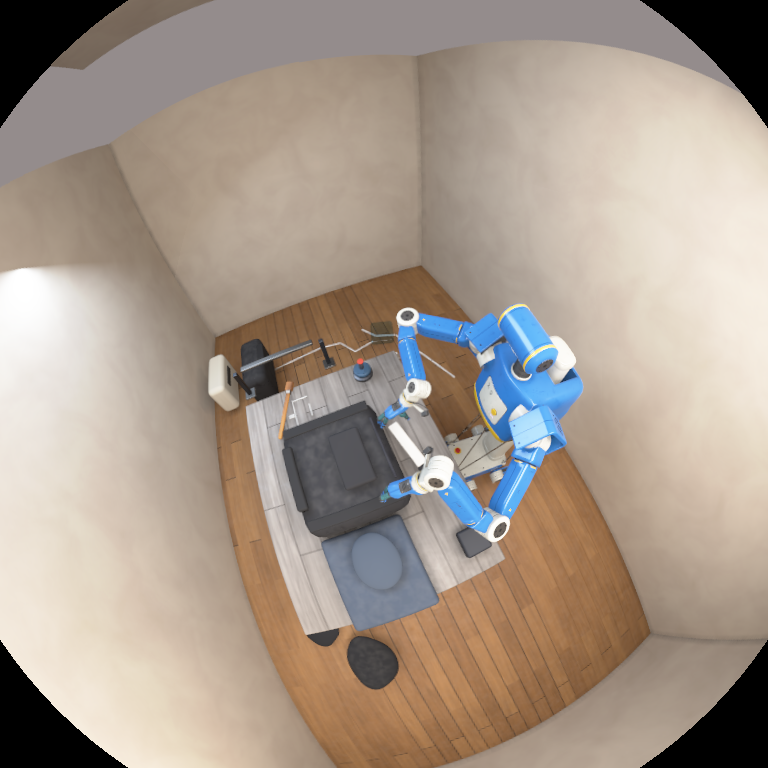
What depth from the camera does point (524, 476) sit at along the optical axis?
2.543 ft

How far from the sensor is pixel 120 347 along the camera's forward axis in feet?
3.902

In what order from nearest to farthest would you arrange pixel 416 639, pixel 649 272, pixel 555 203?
pixel 649 272
pixel 555 203
pixel 416 639

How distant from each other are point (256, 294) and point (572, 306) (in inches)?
118.54

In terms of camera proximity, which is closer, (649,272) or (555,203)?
(649,272)

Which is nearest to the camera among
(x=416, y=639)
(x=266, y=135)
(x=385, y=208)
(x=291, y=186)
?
(x=416, y=639)

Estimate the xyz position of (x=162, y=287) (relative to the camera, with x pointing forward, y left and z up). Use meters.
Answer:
(1.869, 2.026, 0.883)

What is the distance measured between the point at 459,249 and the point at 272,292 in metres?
2.070

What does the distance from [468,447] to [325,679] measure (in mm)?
1998

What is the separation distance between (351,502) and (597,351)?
1.633 metres

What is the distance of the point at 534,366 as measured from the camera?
671mm

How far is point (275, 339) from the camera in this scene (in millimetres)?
2834

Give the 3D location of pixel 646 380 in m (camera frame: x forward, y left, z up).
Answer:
(1.043, -1.440, 0.019)

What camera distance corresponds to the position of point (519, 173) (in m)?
1.297

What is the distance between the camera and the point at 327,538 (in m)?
1.097

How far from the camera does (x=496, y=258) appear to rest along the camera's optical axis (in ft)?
6.473

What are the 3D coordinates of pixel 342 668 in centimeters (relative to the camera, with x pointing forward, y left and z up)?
(117.7, 28.5, -195.5)

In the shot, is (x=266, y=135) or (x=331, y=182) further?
(x=331, y=182)

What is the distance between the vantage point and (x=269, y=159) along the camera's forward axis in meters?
1.727

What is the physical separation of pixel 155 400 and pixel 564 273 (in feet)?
9.290

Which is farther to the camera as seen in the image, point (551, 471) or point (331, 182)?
point (331, 182)

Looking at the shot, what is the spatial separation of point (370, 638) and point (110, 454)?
185.7 cm

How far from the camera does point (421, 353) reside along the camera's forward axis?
99.91 inches
